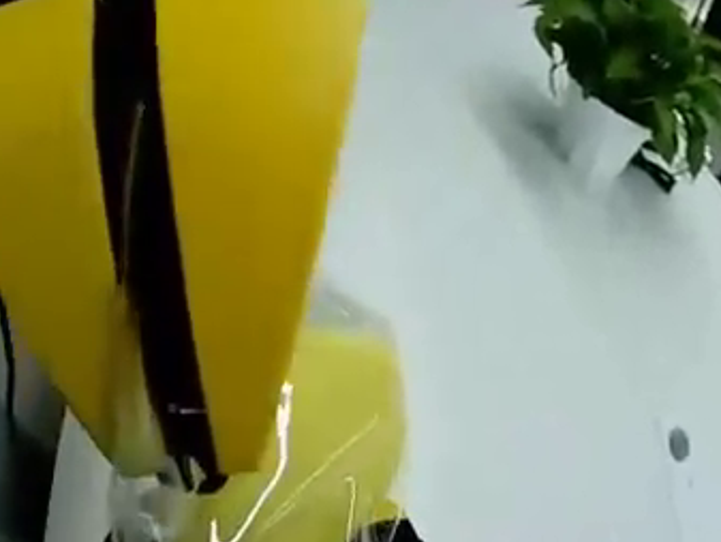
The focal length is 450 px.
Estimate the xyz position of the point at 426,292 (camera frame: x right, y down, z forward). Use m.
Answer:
(0.065, 0.020, 0.439)

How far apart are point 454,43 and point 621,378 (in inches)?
30.81

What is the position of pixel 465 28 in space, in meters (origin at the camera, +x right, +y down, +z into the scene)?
(0.291, -0.598, 1.003)

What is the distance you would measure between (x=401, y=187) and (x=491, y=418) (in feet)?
0.941

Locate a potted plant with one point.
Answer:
(627,50)

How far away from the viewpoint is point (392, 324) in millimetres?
407

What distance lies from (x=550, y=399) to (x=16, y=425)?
0.472 meters

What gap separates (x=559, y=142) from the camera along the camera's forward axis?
677 mm

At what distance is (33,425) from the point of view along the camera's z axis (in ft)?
0.939

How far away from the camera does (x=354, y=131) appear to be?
1.947 feet

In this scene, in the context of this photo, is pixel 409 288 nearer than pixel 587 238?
Yes

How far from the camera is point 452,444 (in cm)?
34.4

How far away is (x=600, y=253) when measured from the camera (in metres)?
0.534

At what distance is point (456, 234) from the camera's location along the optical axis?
0.499 m

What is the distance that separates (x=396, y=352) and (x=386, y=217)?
0.545 ft

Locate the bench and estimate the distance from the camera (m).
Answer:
[538,330], 0.436 m

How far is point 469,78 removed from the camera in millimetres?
789

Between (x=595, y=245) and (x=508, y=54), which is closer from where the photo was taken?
(x=595, y=245)

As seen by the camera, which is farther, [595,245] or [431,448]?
[595,245]
